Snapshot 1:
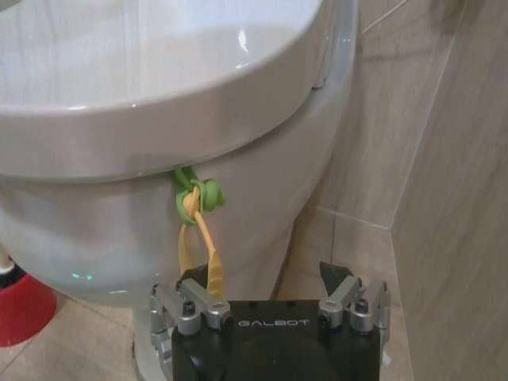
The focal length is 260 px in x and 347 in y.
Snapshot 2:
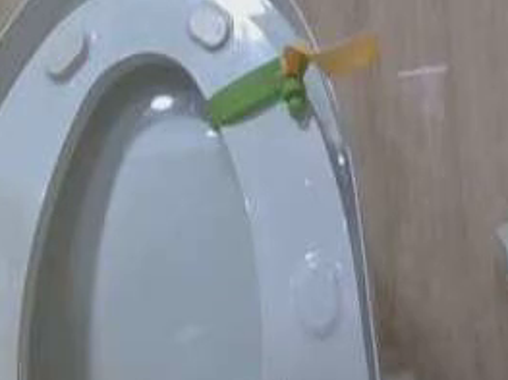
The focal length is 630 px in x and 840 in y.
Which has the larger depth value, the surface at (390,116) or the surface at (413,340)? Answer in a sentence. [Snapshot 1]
That would be the surface at (390,116).
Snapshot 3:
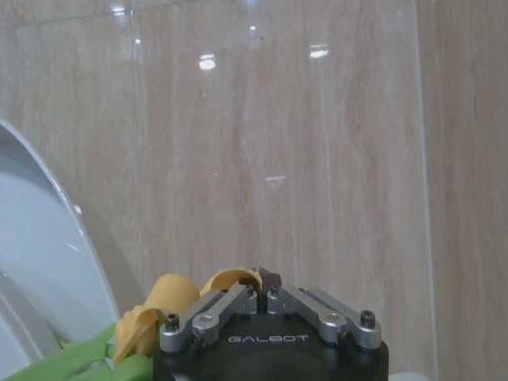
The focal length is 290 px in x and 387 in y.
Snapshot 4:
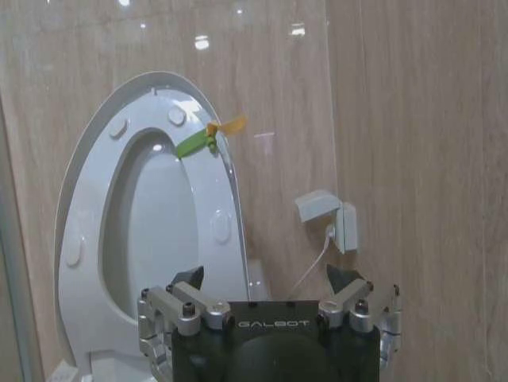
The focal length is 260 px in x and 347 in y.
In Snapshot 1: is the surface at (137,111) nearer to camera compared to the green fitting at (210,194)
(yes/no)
Yes.
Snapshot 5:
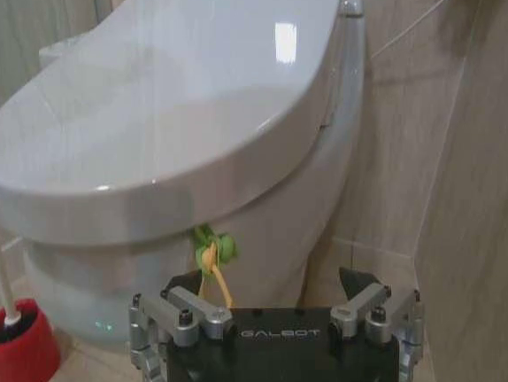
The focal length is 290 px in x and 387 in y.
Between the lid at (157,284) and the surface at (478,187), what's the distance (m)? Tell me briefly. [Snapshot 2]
About 0.447 metres.
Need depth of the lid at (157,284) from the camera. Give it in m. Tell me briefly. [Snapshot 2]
Estimated at 0.607 metres.
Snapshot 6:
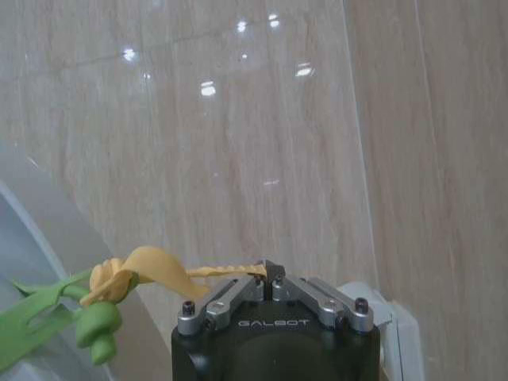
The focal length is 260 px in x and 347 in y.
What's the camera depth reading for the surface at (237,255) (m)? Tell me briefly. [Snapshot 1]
About 0.275 metres from the camera.
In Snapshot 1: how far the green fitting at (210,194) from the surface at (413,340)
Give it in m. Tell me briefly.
roughly 0.553 metres
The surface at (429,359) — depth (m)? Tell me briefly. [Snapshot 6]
Approximately 0.419 metres.
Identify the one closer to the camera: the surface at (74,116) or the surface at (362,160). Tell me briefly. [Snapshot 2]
The surface at (74,116), it seems.
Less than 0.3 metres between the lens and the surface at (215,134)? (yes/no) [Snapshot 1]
Yes.
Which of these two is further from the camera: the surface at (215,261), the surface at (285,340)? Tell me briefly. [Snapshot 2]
Looks like the surface at (215,261).
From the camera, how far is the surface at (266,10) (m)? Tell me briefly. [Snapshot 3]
Roughly 0.493 metres from the viewpoint.
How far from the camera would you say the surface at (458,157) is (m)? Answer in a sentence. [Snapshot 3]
The depth is 0.410 metres.
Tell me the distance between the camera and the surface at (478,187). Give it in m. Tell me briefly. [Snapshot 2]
Roughly 0.816 metres.
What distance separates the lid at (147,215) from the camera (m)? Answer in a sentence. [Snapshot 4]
I'd estimate 0.574 metres.
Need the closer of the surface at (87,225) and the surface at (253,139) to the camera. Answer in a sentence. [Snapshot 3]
The surface at (87,225) is in front.
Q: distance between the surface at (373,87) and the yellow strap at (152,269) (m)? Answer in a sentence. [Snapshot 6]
My estimate is 0.501 metres.
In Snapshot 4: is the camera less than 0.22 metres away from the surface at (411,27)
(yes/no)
No.
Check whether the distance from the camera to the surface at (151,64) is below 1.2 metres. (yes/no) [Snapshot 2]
Yes.
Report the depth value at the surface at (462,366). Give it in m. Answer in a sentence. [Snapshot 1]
The surface at (462,366) sits about 0.388 metres away.
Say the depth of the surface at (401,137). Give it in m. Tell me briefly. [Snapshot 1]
Approximately 0.743 metres.
